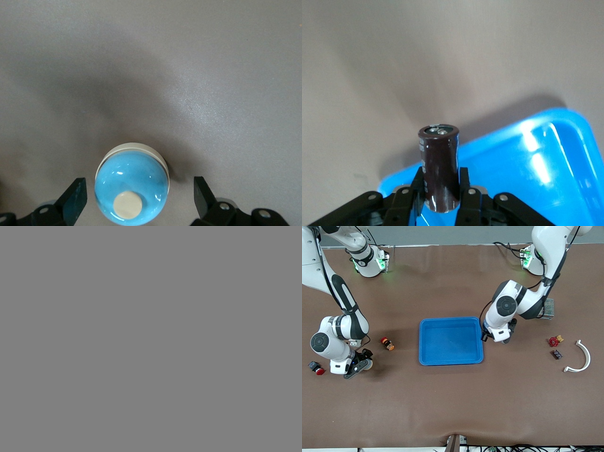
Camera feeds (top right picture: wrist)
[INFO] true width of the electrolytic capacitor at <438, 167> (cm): 2.6
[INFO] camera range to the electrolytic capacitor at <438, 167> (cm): 12.4
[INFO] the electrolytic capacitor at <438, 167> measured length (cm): 6.5
